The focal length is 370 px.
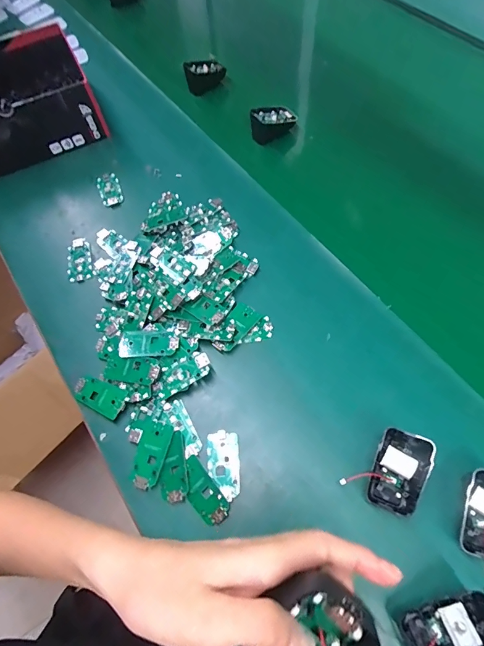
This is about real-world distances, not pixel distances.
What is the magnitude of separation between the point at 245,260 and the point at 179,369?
6.43 inches

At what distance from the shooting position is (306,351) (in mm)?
419

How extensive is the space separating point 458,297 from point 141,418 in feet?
1.63

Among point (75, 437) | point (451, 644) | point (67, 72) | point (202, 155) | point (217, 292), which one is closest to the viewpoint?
point (451, 644)

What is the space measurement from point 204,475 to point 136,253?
28.5 cm

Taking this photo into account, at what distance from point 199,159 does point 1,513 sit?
519 millimetres

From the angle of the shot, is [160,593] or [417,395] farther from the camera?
[417,395]

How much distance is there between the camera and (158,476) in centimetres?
36.2

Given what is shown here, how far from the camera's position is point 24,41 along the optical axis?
0.58 meters

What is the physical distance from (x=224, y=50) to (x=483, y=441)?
147.7 cm

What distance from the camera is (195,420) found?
0.39 meters

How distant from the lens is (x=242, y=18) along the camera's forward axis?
1246mm

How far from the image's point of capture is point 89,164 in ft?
1.89

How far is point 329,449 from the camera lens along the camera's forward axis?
371mm

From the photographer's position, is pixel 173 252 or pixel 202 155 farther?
pixel 202 155

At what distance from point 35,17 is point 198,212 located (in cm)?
80.2

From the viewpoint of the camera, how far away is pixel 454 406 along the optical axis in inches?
14.88

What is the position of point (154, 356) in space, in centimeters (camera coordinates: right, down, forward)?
(-9.5, 3.6, 40.2)

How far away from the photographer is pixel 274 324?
0.43 metres

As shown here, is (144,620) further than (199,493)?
No

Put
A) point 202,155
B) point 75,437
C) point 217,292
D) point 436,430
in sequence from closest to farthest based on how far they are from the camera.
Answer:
point 436,430 < point 217,292 < point 202,155 < point 75,437

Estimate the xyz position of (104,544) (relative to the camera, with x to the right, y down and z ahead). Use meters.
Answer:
(-0.080, 0.129, 0.216)

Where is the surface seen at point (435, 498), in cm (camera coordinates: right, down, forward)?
(17.9, 16.3, 34.4)
